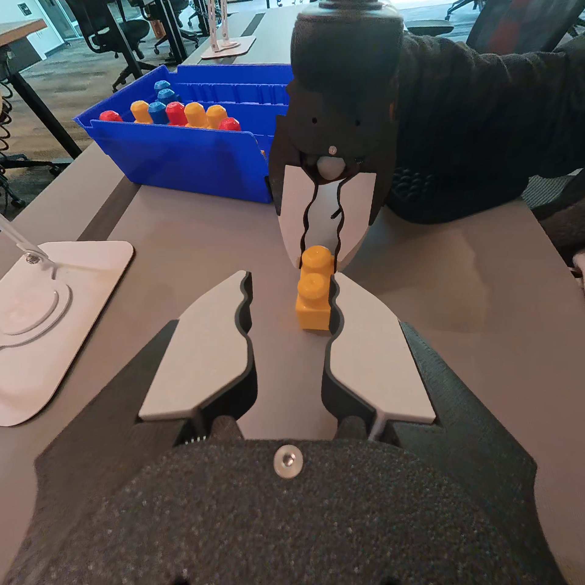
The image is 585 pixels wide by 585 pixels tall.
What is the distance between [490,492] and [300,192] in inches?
7.78

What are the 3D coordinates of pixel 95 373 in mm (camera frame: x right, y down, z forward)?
(-194, 80, 242)

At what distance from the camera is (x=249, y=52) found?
0.84 metres

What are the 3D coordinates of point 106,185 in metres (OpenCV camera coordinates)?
(-0.327, -0.188, 0.431)

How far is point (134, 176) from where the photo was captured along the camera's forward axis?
40.9cm

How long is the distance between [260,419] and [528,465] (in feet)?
0.64

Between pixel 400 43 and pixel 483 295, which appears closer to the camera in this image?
pixel 400 43

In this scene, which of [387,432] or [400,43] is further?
[400,43]

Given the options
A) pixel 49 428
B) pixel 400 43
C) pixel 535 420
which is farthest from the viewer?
pixel 49 428

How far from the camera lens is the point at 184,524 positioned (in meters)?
0.04

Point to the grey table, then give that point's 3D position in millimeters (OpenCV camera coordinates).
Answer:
[196,228], at (-136, -91, 347)

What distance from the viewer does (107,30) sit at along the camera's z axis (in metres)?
2.41

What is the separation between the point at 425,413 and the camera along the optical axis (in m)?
0.06

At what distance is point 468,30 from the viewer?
8.851 ft

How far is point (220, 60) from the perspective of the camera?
2.709 feet

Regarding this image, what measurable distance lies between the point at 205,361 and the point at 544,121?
38.3 centimetres

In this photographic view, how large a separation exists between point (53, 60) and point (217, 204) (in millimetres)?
6242

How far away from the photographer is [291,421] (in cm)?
20.3
